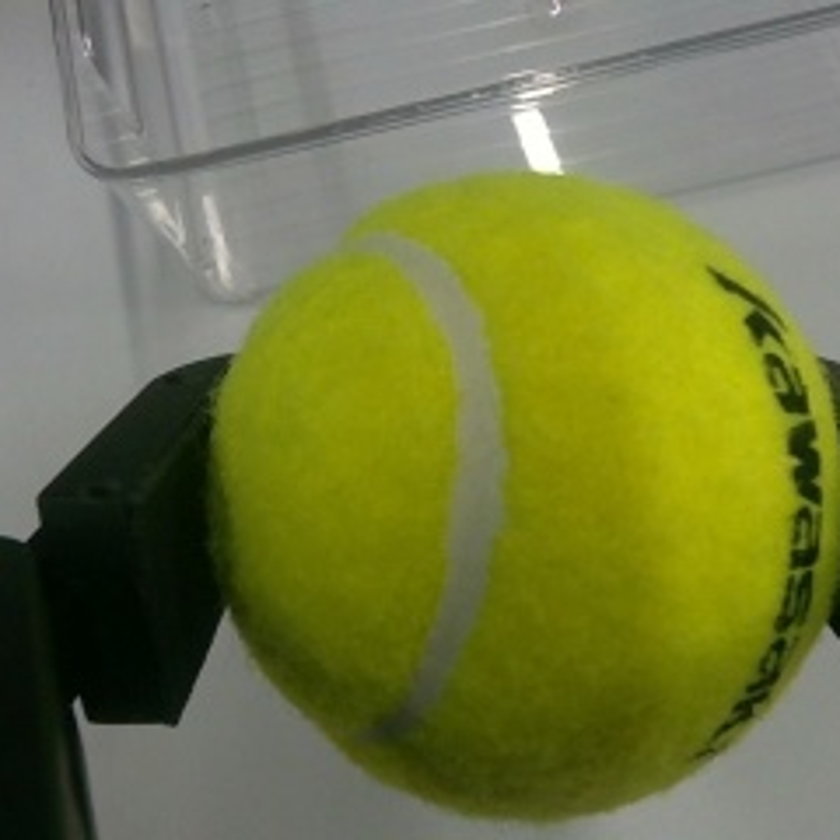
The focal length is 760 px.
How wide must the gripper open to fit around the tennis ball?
2.5 in

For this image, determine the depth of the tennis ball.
2.5 in

